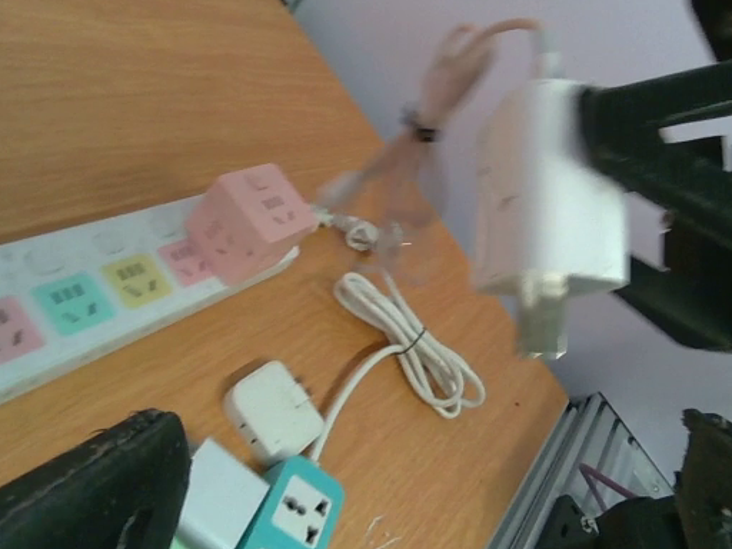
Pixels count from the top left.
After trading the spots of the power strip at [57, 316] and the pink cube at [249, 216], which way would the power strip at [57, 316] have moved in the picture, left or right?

right

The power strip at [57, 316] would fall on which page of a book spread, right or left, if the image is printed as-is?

left

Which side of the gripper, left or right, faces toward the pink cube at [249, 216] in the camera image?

left

